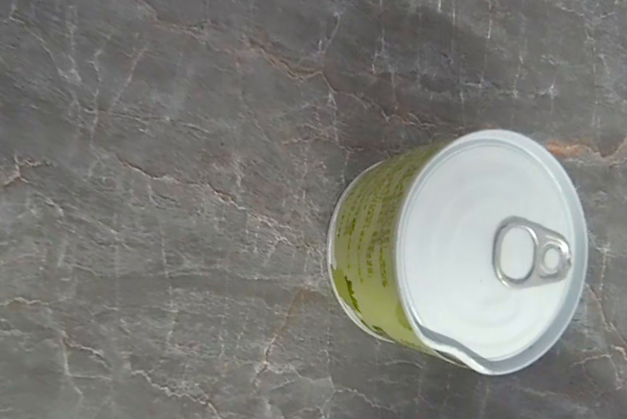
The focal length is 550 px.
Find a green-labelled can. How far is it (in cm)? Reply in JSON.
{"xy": [455, 252], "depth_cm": 17.9}
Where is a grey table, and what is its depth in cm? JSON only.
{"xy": [119, 384], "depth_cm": 20.4}
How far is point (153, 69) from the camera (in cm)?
20.2
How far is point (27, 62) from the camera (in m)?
0.189
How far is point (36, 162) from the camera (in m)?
0.191
